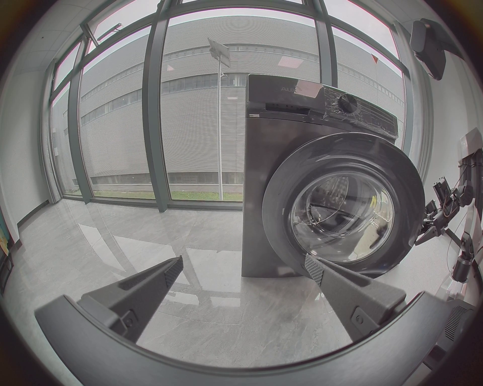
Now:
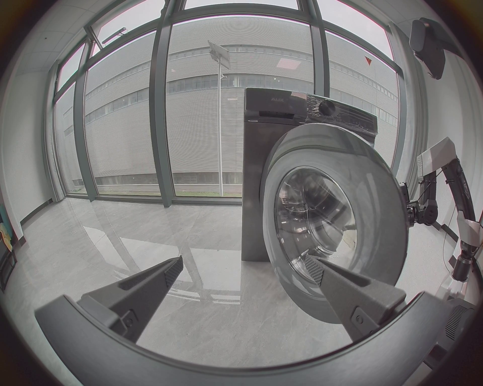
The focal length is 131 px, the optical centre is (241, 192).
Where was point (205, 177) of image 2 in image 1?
[204, 177]
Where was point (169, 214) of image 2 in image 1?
[165, 219]
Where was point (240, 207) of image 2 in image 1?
[240, 212]
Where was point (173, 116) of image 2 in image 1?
[171, 116]
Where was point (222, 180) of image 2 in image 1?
[221, 179]
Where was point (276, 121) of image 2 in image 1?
[287, 117]
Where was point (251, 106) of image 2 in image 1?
[256, 97]
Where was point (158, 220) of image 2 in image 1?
[153, 226]
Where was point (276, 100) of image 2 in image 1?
[287, 91]
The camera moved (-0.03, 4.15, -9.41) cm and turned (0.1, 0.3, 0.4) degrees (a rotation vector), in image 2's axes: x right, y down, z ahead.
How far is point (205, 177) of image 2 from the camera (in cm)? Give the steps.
Match in image 1: (204, 177)
Lens distortion: small
Corrected for the turn = (204, 177) rotated by (-0.1, -0.3, -0.4) degrees = (203, 177)
Parallax in x = 203 - 205 = -2 px, too small to triangulate
Estimated depth: about 128.6 cm
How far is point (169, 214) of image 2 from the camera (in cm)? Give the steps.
Match in image 1: (165, 219)
Lens distortion: too large to triangulate
Estimated depth: about 114.5 cm
